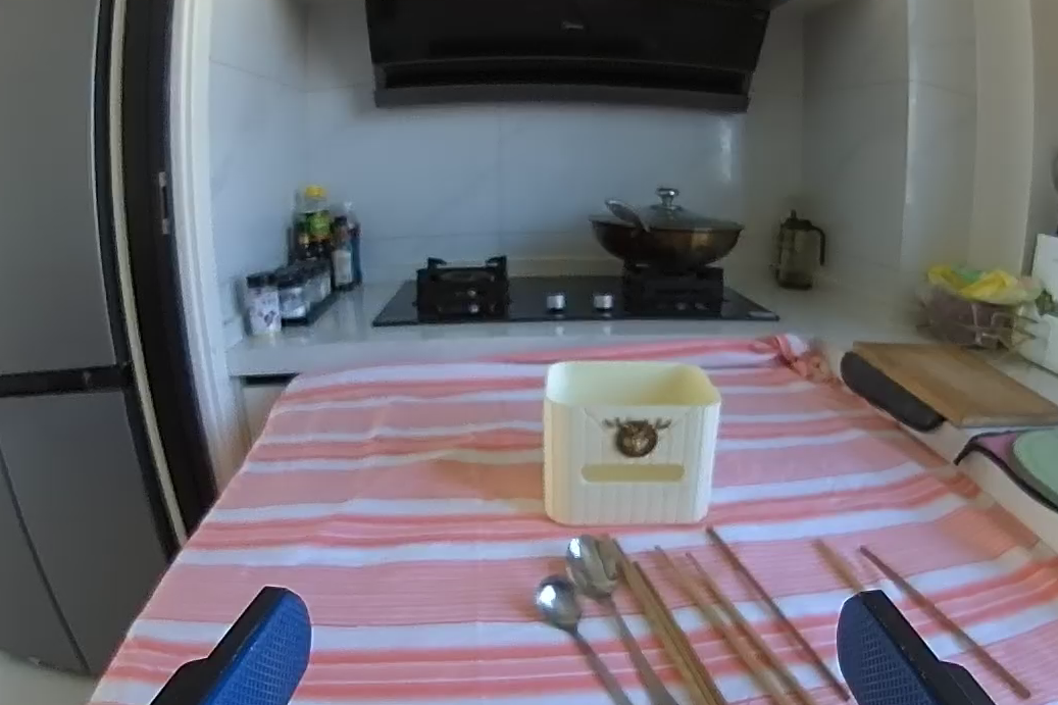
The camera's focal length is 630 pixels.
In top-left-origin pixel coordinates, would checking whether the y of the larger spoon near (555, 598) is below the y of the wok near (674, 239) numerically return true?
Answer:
no
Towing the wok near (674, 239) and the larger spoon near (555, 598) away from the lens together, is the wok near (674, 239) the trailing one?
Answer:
no
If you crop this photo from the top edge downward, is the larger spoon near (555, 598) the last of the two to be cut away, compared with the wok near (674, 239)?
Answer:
yes
